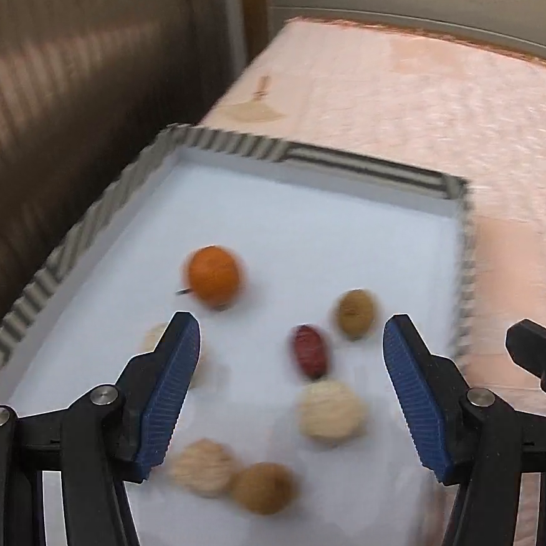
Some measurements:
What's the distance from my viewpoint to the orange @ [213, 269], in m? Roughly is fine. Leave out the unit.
0.20
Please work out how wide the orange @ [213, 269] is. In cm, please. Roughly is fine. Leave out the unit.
3
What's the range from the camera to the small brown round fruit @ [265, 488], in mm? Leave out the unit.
129
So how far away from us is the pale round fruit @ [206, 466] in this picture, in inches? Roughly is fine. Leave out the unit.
6
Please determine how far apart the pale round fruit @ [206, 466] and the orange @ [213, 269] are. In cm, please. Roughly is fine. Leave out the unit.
10
